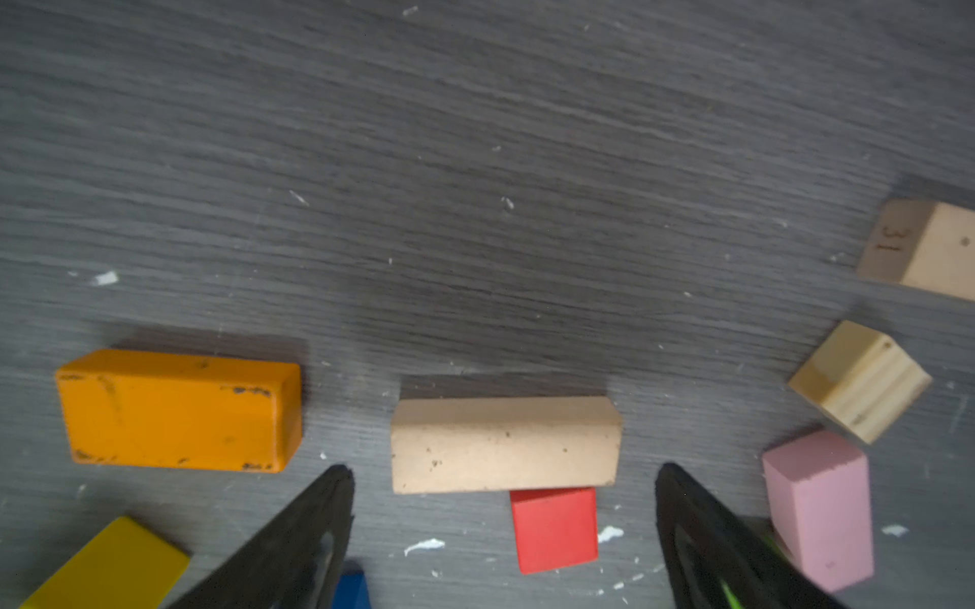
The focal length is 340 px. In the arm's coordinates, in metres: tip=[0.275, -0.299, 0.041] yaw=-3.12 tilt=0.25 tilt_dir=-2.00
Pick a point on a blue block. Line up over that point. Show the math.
Blue block: pixel (352, 589)
Spot straight below the gripper: (488, 451)
Gap right in the image ≈ -0.050 m
Gap up in the image ≈ -0.057 m
Image right, in the arm's axes = (cos(yaw), sin(yaw)) = (cos(-3.12), sin(-3.12)) = (-1.000, -0.022)
Image up, in the arm's axes = (-sin(yaw), cos(yaw)) = (0.022, -1.000)
Move = gap right × image right + gap up × image up = -0.050 × (-1.000, -0.022) + (-0.057) × (0.022, -1.000) = (0.049, 0.058) m
Goal = tip + move = (0.275, -0.299) + (0.049, 0.058) = (0.324, -0.241) m
Length of the move = √(0.049² + 0.058²) = 0.076 m
Lined up to begin with (within 0.02 m)? 0.076 ≥ 0.02, so no
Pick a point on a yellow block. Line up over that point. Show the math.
Yellow block: pixel (105, 566)
Spot straight below the gripper: (488, 451)
Gap right in the image ≈ -0.117 m
Gap up in the image ≈ -0.027 m
Image right, in the arm's axes = (cos(yaw), sin(yaw)) = (cos(-3.12), sin(-3.12)) = (-1.000, -0.022)
Image up, in the arm's axes = (-sin(yaw), cos(yaw)) = (0.022, -1.000)
Move = gap right × image right + gap up × image up = -0.117 × (-1.000, -0.022) + (-0.027) × (0.022, -1.000) = (0.116, 0.030) m
Goal = tip + move = (0.275, -0.299) + (0.116, 0.030) = (0.391, -0.269) m
Length of the move = √(0.116² + 0.030²) = 0.120 m
Lined up to begin with (within 0.02 m)? 0.120 ≥ 0.02, so no
